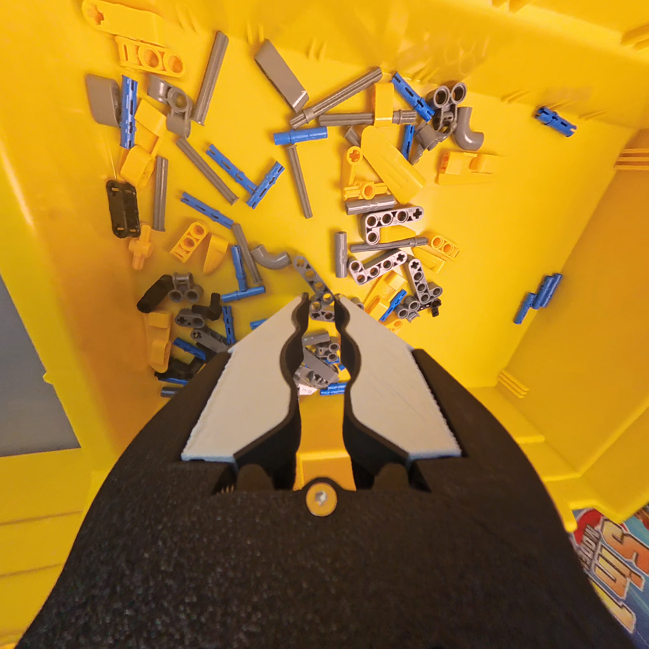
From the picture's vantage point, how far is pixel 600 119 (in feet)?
0.46

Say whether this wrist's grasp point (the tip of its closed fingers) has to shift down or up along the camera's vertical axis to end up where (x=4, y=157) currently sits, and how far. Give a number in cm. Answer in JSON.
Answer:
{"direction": "up", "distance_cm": 3.2}

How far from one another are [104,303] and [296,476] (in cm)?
12.7

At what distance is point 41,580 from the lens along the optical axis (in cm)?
12.3

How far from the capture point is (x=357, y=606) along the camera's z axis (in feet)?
0.13

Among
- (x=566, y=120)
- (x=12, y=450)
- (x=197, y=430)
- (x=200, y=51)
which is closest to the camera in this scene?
(x=197, y=430)

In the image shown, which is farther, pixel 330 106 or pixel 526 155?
pixel 526 155

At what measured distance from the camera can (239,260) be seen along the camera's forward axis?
0.14 m

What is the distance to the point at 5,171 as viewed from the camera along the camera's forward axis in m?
0.08

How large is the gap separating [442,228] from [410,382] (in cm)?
11.0

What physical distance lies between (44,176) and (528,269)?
24.2cm

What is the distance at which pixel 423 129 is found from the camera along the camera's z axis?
4.83 inches

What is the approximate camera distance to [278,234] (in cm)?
14.2

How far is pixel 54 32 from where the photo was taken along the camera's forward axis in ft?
0.29

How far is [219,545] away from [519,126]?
199 millimetres

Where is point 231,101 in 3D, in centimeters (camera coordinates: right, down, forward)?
(-3.8, -9.2, 11.3)

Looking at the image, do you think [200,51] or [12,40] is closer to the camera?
[12,40]

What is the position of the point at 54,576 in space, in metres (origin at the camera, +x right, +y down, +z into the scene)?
(-0.123, 0.115, 0.124)

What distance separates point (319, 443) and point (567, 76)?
203mm

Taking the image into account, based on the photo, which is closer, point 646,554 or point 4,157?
point 4,157

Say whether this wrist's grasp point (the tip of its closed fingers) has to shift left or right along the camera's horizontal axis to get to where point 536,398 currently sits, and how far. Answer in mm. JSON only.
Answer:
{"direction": "right", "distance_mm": 155}

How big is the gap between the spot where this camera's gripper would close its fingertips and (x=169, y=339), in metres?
0.10

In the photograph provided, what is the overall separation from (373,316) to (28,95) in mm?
158

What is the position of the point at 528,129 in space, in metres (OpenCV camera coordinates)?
(0.103, -0.098, 0.137)

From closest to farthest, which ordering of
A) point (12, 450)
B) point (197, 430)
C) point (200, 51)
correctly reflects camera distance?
point (197, 430)
point (200, 51)
point (12, 450)

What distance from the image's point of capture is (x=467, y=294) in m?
0.18

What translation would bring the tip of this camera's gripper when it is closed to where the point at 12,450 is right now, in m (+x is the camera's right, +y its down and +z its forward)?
(-0.212, 0.100, 0.033)
